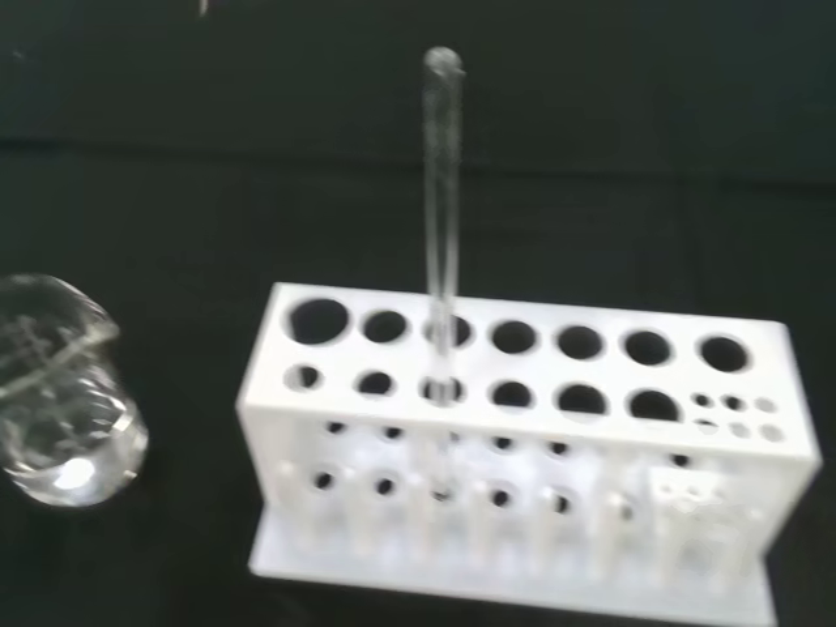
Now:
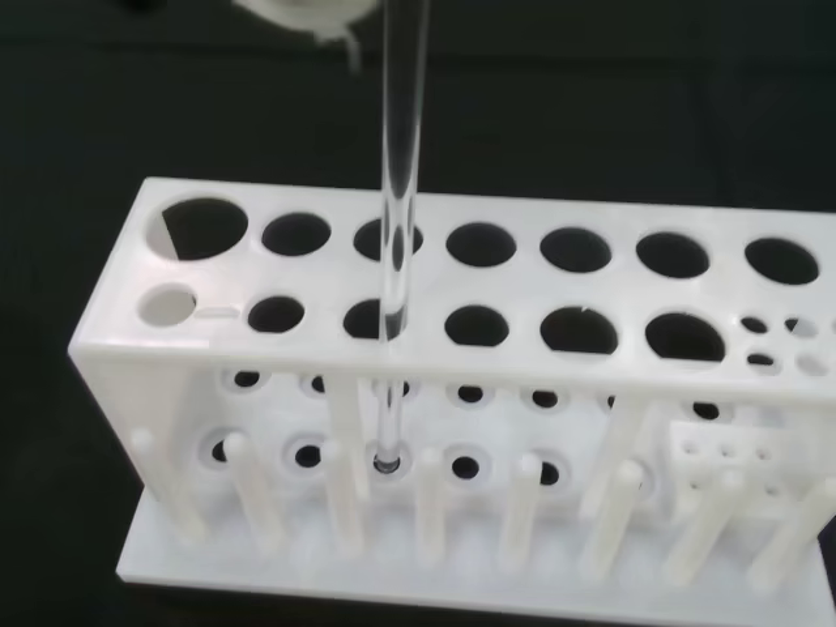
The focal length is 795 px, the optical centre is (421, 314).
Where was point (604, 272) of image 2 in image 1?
[598, 359]
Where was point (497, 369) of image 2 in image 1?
[524, 426]
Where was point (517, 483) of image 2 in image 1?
[539, 511]
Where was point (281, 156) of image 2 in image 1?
[358, 255]
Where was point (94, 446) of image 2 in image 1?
[227, 476]
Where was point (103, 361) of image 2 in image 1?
[261, 414]
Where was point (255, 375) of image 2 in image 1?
[343, 426]
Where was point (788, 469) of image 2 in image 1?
[738, 504]
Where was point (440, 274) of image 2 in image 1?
[484, 357]
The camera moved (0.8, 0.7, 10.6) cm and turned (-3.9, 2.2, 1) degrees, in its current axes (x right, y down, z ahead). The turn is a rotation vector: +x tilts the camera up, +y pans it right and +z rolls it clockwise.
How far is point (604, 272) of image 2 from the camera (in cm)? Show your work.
In image 1: (598, 359)
Lens distortion: small
Corrected for the turn = (598, 359) rotated by (3.9, -2.2, -1) degrees = (566, 302)
Parallax in x = 566 - 604 = -38 px
Pixels from centre = 566 - 421 = 145 px
Depth = (focal length * move right - pixels from centre * move ahead) / parallax = (795 * 0.8 - 145 * 10.6) / (-38) = (636 - 1537) / (-38) = -901 / (-38) = 23.7 cm
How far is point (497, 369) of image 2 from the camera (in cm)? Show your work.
In image 1: (524, 426)
Lens distortion: small
Corrected for the turn = (524, 426) rotated by (3.9, -2.2, -1) degrees = (494, 369)
Parallax in x = 494 - 497 = -3 px, too small to triangulate
Depth ≈ 21.1 cm
